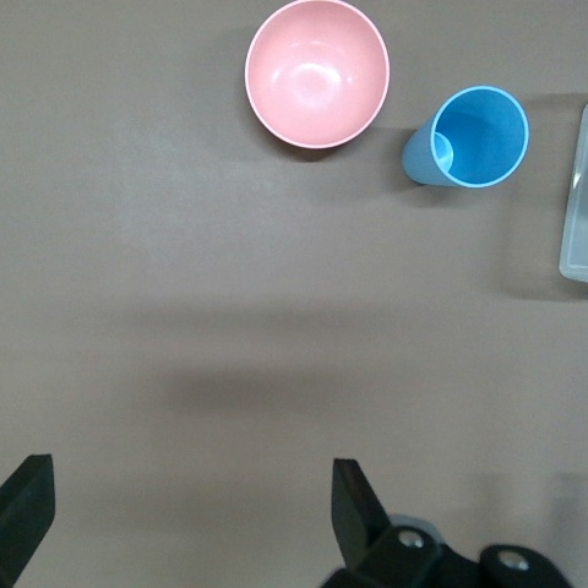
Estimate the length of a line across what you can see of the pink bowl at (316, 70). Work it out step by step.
True size ≈ 13.3 cm
Edges: (245, 74), (388, 74)
Size in pixels = 388 - 245 = 143 px
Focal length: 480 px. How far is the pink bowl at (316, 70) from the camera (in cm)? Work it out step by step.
Depth = focal length × true size / size in pixels = 480 × 13.3 / 143 = 44.6 cm
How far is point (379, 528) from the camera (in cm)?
11.3
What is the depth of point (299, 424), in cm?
53.6
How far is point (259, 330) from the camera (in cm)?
52.1
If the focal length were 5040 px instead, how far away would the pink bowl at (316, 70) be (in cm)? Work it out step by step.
Depth = focal length × true size / size in pixels = 5040 × 13.3 / 143 = 468.8 cm
